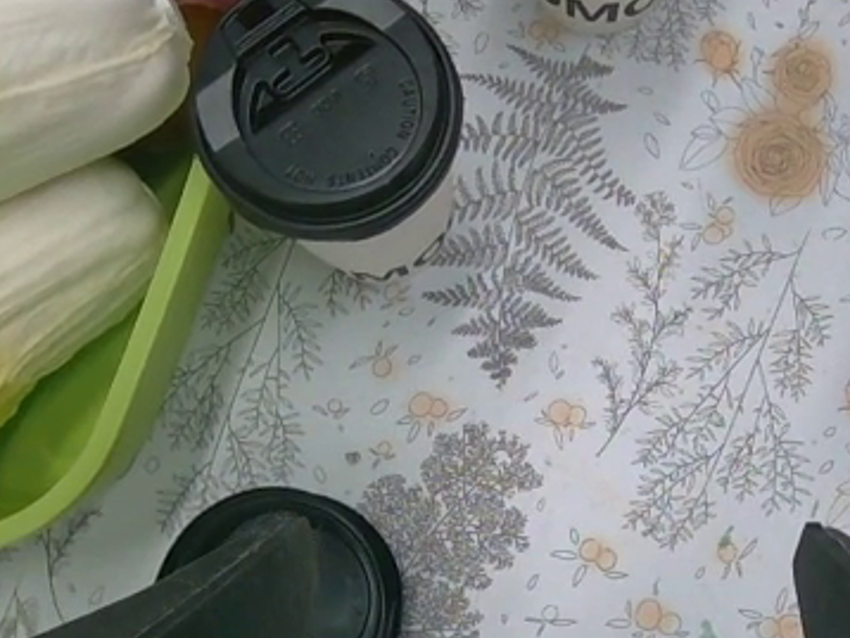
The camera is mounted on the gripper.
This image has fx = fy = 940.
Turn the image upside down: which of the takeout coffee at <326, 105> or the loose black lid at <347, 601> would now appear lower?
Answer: the takeout coffee
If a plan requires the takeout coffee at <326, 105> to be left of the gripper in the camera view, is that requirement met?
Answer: yes
